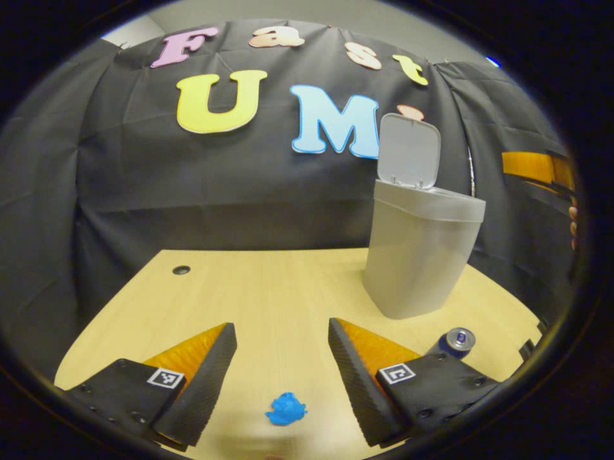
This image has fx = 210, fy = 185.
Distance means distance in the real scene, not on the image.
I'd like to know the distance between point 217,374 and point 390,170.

53.5cm

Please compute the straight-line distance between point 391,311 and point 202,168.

76.5cm

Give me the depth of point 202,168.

64.0cm

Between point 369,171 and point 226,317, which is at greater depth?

Point 369,171

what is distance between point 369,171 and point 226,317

76.4cm

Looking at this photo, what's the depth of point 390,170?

46.7cm

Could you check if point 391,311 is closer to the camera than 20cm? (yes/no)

No

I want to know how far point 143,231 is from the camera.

64.7cm

